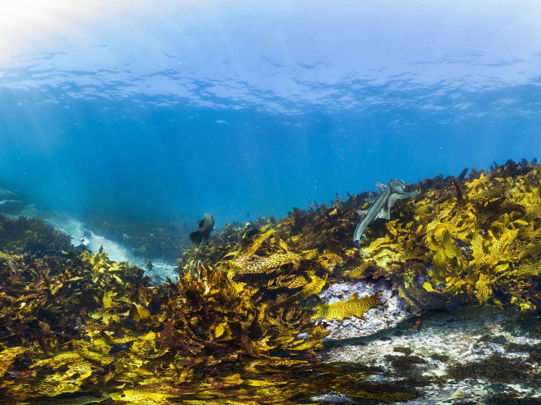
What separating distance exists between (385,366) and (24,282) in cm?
354

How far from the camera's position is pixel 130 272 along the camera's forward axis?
4.80 metres

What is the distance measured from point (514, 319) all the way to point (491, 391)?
3.15 feet

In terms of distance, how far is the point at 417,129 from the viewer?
55.8 m

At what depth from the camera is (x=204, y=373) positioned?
2134mm

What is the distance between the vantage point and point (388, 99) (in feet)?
136

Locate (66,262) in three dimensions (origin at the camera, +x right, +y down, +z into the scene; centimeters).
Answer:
(-281, 81, 513)

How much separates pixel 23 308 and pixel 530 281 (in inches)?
156

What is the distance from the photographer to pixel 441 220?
3.57 meters

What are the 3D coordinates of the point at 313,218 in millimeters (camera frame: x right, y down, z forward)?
(488, 191, 4707)

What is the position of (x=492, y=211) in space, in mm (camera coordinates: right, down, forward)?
(1939, 74, 3598)

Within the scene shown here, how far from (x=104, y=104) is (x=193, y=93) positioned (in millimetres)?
11950

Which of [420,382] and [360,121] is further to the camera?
[360,121]

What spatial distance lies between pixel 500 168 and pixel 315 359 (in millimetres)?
4470

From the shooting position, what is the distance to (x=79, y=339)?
2819mm

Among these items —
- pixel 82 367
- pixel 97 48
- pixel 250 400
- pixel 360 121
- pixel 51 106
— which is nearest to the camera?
pixel 250 400

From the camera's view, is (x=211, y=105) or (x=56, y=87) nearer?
(x=56, y=87)

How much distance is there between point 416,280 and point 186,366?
1.91 m

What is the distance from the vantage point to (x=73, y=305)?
11.6 ft

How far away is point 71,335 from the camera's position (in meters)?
2.95

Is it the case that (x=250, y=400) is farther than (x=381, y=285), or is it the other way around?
(x=381, y=285)

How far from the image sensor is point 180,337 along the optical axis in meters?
2.35

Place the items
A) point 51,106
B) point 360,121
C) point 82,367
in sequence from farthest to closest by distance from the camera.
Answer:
1. point 360,121
2. point 51,106
3. point 82,367
